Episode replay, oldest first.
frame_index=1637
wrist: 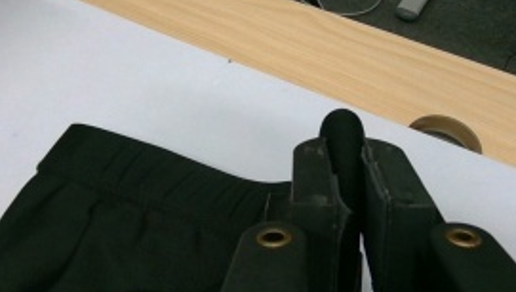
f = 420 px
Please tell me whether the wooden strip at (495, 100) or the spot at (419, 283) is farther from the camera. The wooden strip at (495, 100)
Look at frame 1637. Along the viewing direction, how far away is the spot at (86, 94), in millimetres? 276 mm
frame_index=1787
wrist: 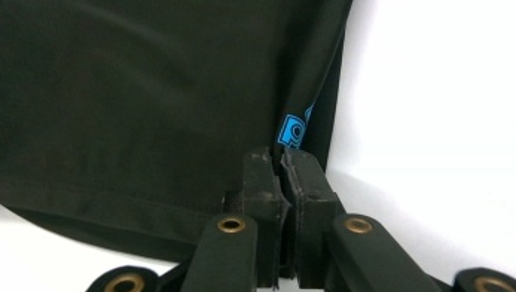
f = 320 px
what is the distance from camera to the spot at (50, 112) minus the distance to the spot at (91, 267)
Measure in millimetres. 38 mm
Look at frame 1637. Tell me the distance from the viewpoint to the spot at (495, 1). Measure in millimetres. 1230 mm
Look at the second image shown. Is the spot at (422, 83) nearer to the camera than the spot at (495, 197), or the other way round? The spot at (495, 197)
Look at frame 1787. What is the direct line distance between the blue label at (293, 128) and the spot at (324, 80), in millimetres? 30 mm
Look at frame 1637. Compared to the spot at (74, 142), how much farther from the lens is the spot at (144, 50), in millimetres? 45 mm
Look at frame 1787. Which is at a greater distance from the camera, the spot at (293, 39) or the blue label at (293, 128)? The spot at (293, 39)
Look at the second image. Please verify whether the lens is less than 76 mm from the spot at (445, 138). No
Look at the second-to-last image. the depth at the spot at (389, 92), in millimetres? 280 mm
